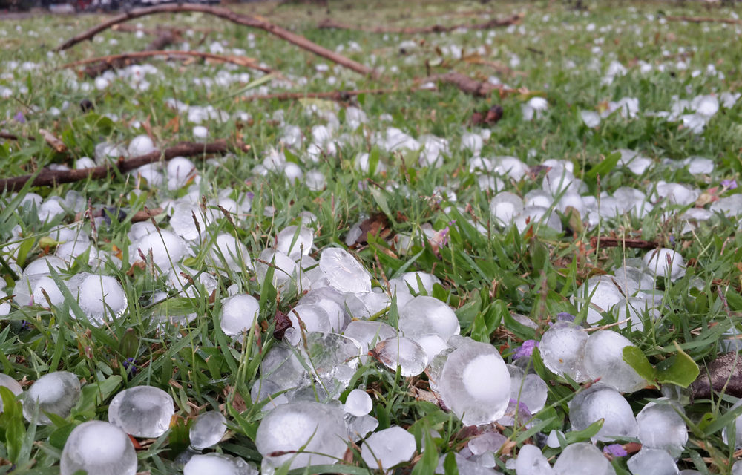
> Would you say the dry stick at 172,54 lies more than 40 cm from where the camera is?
Yes
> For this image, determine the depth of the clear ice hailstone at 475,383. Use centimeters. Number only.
23.1
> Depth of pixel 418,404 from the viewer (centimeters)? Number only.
24.5
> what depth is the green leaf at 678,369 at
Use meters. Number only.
0.247
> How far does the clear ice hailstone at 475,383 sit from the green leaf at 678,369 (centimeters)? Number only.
7.4
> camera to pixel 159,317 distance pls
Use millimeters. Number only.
272
